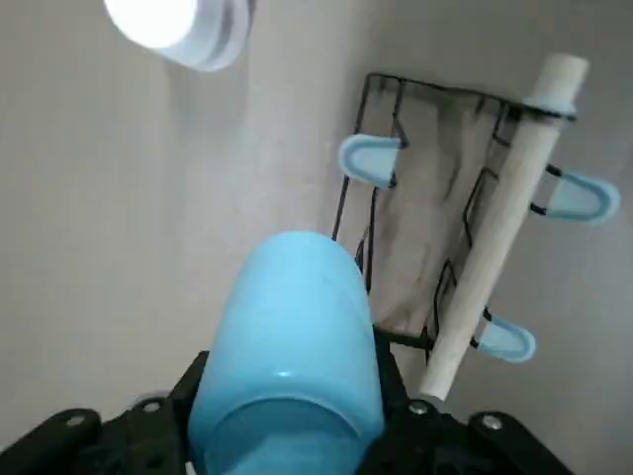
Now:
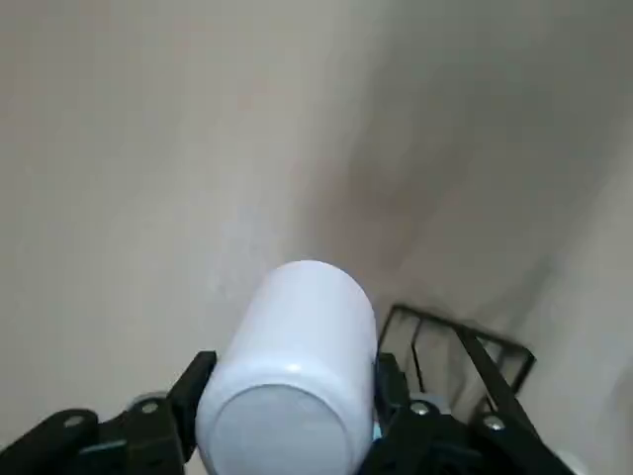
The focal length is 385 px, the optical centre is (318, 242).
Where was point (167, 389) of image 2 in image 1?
[139, 219]
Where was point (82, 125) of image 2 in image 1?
out of view
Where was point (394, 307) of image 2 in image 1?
[370, 75]
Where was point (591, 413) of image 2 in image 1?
[611, 173]
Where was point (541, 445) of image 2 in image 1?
on the gripper
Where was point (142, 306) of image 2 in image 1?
[91, 125]
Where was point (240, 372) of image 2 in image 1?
moved
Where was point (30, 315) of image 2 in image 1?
out of view
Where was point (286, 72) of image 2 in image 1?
out of view
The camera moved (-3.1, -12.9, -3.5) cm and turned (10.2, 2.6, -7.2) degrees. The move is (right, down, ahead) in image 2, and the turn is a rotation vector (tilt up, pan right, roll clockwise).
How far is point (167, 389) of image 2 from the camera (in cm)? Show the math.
In image 1: (139, 219)
Lens distortion: small
Corrected for the turn = (139, 219) rotated by (-10.2, -2.6, 7.2) degrees = (117, 264)
Disparity in y = 264 - 389 = -125 px
Pixels from centre = 264 - 242 = 22 px
Depth = (focal length * move down - pixels from centre * move ahead) / disparity = (385 * (-12.9) - 22 * (-3.5)) / (-125) = (-4966.5 - (-77)) / (-125) = -4889.5 / (-125) = 39.1 cm
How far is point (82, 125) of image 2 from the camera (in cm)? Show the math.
In image 1: out of view, so can't triangulate
Depth ~ 34.3 cm
